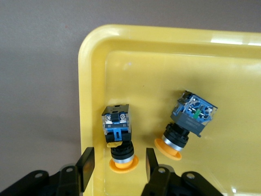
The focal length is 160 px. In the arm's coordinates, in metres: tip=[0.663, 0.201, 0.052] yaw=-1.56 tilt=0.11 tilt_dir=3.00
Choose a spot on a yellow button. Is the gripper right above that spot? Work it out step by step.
Yellow button: pixel (118, 135)
Where the gripper would land: (122, 144)
Offset right in the image ≈ -0.005 m
Offset up in the image ≈ 0.013 m
Image right, in the arm's axes = (cos(yaw), sin(yaw)) = (cos(-1.56), sin(-1.56)) = (0.011, -1.000)
Image up, in the arm's axes = (-sin(yaw), cos(yaw)) = (1.000, 0.011)
Move = offset right × image right + offset up × image up = -0.005 × (0.011, -1.000) + 0.013 × (1.000, 0.011) = (0.013, 0.005) m
New position = tip + move = (0.663, 0.201) + (0.013, 0.005) = (0.676, 0.206) m
Length of the move = √(0.013² + 0.005²) = 0.014 m
Lined up (within 0.02 m)? 0.014 < 0.02, so yes
